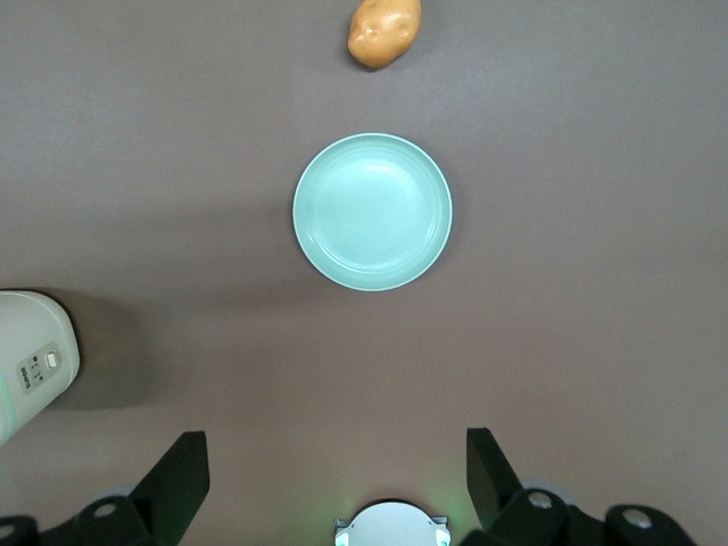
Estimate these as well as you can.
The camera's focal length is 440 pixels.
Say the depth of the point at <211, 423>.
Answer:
I'd say 66.7 centimetres.
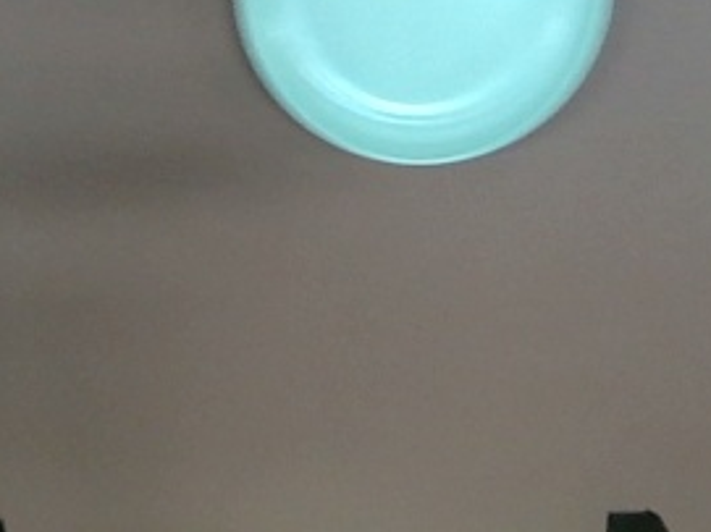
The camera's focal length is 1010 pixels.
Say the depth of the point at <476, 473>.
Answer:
I'd say 68.8 centimetres.
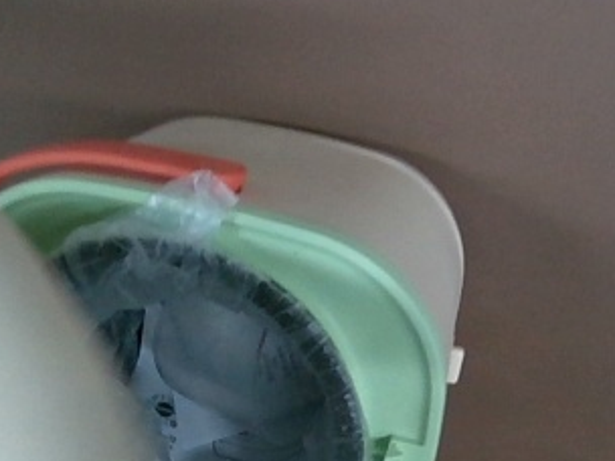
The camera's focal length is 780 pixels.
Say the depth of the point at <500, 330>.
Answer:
I'd say 42.2 centimetres.
